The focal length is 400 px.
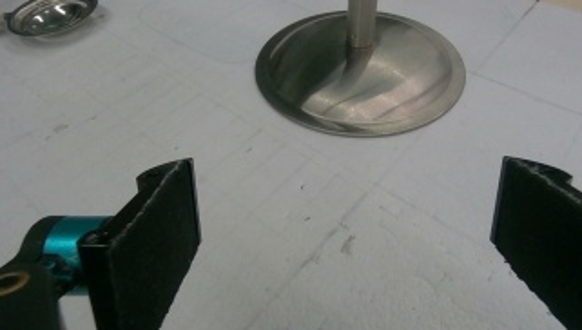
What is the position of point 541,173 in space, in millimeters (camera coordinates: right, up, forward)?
(54, -2, 83)

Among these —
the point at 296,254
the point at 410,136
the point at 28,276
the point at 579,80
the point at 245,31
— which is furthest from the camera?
the point at 245,31

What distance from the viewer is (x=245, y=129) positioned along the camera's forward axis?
0.800 ft

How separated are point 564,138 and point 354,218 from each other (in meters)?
0.135

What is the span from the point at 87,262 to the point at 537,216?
0.088m

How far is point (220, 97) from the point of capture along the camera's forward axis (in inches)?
10.48

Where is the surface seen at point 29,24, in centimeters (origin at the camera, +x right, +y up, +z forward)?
(-21.8, 11.8, 33.5)

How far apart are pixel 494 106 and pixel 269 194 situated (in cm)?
15.4

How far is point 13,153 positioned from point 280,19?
0.214 m

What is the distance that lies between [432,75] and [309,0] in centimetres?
14.1

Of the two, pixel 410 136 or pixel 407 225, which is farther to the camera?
pixel 410 136

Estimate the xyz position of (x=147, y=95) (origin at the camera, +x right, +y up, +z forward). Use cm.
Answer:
(-9.8, 4.8, 27.4)

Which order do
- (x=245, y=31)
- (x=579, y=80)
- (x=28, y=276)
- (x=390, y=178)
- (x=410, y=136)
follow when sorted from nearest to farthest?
(x=28, y=276), (x=390, y=178), (x=410, y=136), (x=579, y=80), (x=245, y=31)

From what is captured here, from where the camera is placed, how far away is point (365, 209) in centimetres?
19.9

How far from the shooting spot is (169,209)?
0.085 metres

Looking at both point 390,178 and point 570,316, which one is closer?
point 570,316

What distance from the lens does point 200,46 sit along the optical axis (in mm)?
310

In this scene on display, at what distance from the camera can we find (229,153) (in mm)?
232

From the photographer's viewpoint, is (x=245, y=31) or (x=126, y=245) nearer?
(x=126, y=245)

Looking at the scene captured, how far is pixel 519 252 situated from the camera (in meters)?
0.090

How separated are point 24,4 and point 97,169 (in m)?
0.222

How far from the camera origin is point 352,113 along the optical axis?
244mm

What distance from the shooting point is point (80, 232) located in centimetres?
7.4
